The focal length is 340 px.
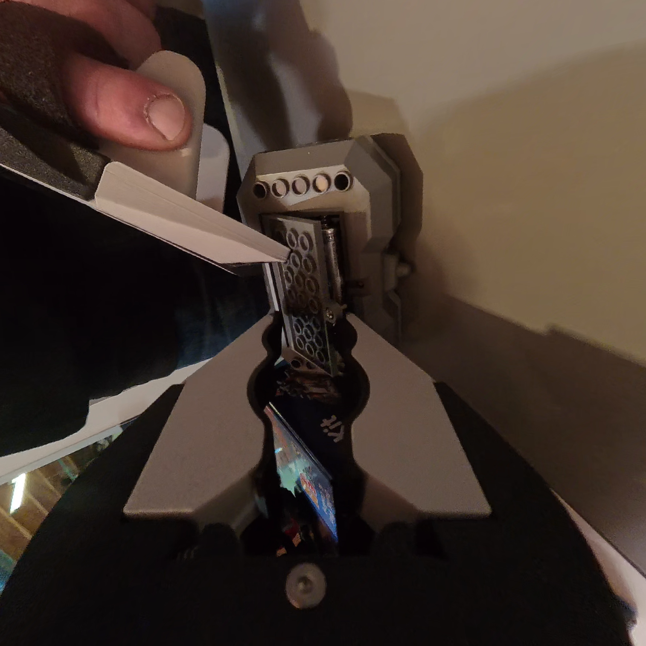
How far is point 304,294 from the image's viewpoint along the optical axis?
142 mm

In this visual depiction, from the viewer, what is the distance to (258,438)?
0.245ft

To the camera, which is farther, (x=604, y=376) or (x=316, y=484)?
(x=316, y=484)

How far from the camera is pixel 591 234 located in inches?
3.75

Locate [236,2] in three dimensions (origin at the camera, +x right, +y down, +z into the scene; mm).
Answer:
(-49, -174, 201)

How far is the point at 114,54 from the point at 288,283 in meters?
0.094

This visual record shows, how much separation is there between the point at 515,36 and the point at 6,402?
407 millimetres

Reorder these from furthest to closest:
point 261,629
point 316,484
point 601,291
point 316,484
point 601,291
point 261,629

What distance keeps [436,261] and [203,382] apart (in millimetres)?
102

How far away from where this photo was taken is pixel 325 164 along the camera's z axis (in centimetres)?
11.8

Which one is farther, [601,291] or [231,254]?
[231,254]

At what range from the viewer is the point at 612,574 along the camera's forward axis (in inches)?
4.78

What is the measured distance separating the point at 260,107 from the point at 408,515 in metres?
0.237

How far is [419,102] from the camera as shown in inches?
4.94

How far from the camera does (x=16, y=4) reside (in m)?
0.097

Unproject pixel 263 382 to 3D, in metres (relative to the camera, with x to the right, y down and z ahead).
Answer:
(-0.018, 0.018, 0.099)

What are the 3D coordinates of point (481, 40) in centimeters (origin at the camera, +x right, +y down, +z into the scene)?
(4.3, -7.7, 10.3)

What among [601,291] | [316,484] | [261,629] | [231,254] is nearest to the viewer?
[261,629]

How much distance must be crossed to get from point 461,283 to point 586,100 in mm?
62

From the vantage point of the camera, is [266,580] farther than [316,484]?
No

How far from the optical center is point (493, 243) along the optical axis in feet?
0.392

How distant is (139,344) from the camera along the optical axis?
382mm

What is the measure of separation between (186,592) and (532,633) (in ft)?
0.153
